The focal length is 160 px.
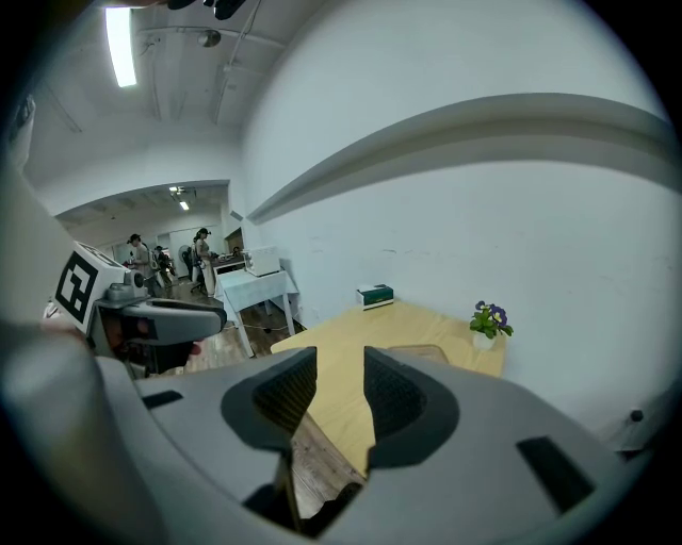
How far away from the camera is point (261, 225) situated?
83.85 inches

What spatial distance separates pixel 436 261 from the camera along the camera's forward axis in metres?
0.610

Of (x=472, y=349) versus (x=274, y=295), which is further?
(x=274, y=295)

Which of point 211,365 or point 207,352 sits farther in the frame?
point 207,352

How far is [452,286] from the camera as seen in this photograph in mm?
576

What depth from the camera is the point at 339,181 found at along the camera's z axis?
900 mm

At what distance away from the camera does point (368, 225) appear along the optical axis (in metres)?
0.827

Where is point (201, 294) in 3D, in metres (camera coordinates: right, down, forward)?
(-3.347, 0.579, 3.189)

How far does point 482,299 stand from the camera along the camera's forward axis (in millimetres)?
491

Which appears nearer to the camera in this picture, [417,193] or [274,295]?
[417,193]

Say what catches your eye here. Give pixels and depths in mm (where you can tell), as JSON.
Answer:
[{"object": "flowers", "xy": [490, 318]}, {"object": "tray", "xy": [421, 351]}, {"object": "table", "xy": [351, 342], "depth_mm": 512}]

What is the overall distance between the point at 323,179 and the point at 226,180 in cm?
208.0

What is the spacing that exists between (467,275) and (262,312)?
2.470 metres

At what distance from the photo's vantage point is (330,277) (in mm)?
1162

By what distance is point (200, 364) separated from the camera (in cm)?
116.0

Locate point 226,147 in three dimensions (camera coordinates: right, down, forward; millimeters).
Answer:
(-1807, -1965, 1872)

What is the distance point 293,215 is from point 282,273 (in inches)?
21.90

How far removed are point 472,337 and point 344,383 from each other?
0.448m
